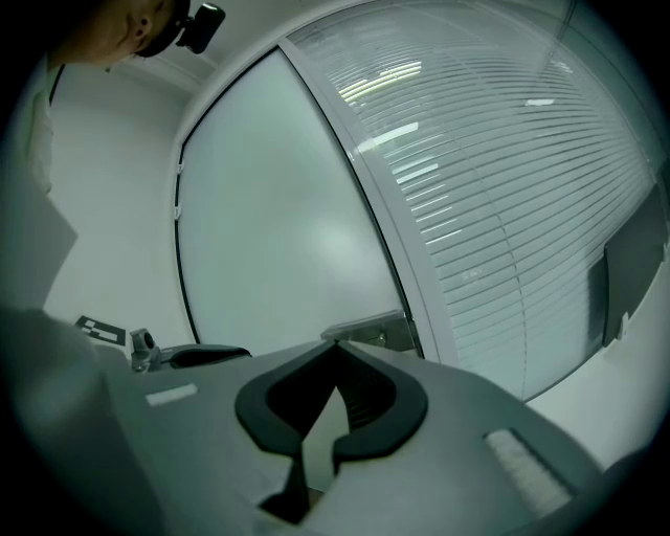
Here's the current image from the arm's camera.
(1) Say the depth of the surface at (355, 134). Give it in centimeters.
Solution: 24.8 centimetres
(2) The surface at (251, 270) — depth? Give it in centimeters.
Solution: 38.1 centimetres
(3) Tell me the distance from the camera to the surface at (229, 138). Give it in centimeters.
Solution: 42.9 centimetres
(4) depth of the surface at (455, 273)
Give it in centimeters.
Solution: 21.6 centimetres
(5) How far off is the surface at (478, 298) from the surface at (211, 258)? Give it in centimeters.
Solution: 70.8 centimetres
